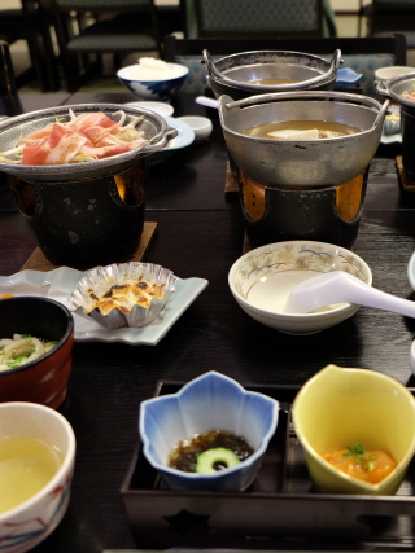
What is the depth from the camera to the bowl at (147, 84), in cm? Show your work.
Opposite edges: (116, 74), (189, 72)
Real size across the view ≈ 13.8 cm
Apparent size = sqrt((189 - 116)^2 + (74 - 72)^2) = 73 px
Focal length ≈ 620 px
Distance from the camera = focal length * real size / apparent size = 620 * 13.8 / 73 = 117.2 cm
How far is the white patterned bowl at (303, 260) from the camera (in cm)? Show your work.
Opposite edges: (228, 284), (372, 284)
Real size across the view ≈ 14.5 cm
Apparent size = 372 - 228 = 144 px
Distance from the camera = focal length * real size / apparent size = 620 * 14.5 / 144 = 62.4 cm
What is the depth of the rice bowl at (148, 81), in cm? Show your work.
Opposite edges: (117, 70), (181, 85)
Real size across the view ≈ 12.4 cm
Apparent size = sqrt((181 - 117)^2 + (85 - 70)^2) = 66 px
Distance from the camera = focal length * real size / apparent size = 620 * 12.4 / 66 = 116.5 cm
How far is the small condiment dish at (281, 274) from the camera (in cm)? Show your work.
Opposite edges: (228, 283), (372, 283)
Real size across the view ≈ 14.6 cm
Apparent size = 372 - 228 = 144 px
Distance from the camera = focal length * real size / apparent size = 620 * 14.6 / 144 = 62.9 cm
